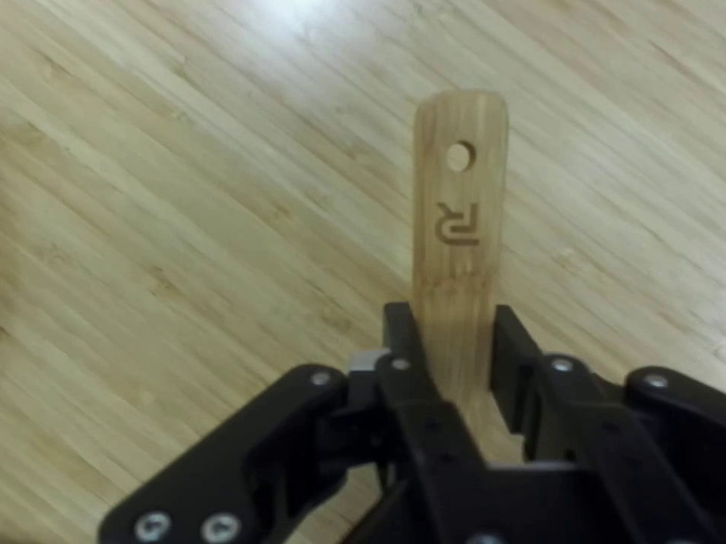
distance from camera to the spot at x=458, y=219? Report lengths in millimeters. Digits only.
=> 146
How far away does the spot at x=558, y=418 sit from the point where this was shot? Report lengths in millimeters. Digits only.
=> 108
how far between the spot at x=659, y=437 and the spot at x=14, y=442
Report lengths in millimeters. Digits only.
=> 222
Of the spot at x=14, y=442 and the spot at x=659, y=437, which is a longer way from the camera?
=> spot at x=14, y=442
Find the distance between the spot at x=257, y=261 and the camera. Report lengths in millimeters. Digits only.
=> 203
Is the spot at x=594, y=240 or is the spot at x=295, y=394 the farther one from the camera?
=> spot at x=594, y=240
